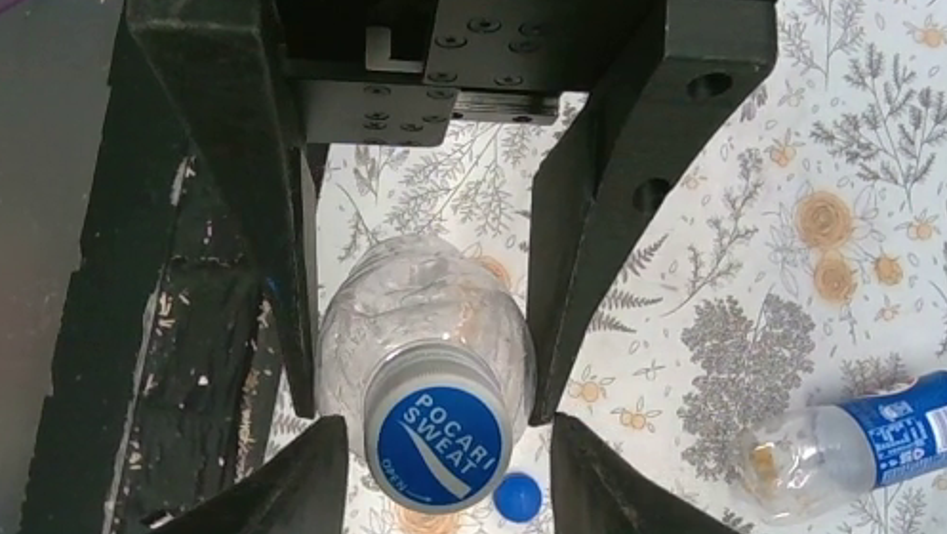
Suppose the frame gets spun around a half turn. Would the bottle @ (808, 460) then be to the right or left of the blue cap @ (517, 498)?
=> left
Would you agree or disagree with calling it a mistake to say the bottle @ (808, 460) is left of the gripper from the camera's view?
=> agree
